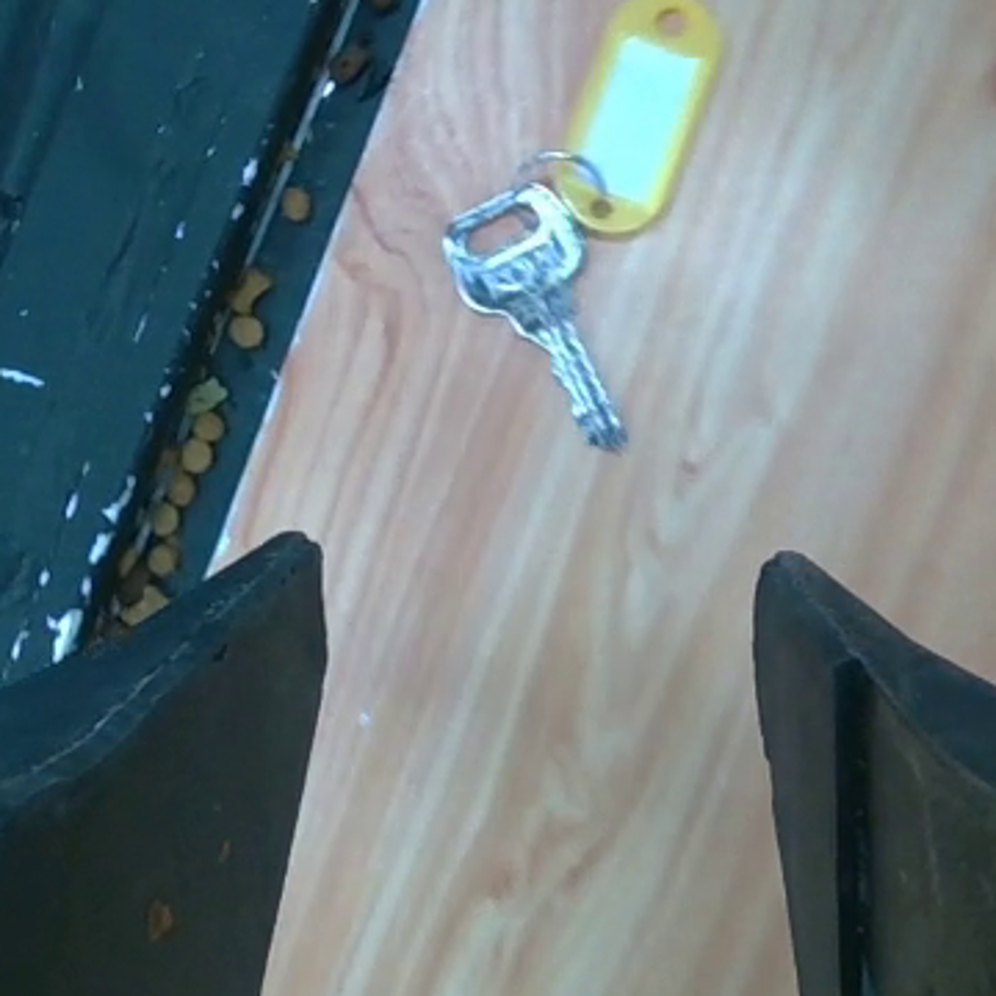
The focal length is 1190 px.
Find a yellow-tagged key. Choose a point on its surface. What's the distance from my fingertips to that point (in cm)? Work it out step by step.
Where the fingertips would meet: at (535, 571), depth ≈ 14.9 cm
Yellow-tagged key: at (665, 45), depth ≈ 22.9 cm
Forward = object depth - fingertip depth = 22.9 - 14.9 = 8.0 cm
Right of the fingertips ≈ 2.2 cm
Down from the fingertips ≈ -9.2 cm
Straight-line distance = √(forward² + right² + down²) = √(8.0² + 2.2² + (-9.2)²) = 12.4 cm
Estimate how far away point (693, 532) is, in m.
0.228
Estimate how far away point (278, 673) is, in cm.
12.5
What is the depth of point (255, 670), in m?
0.117
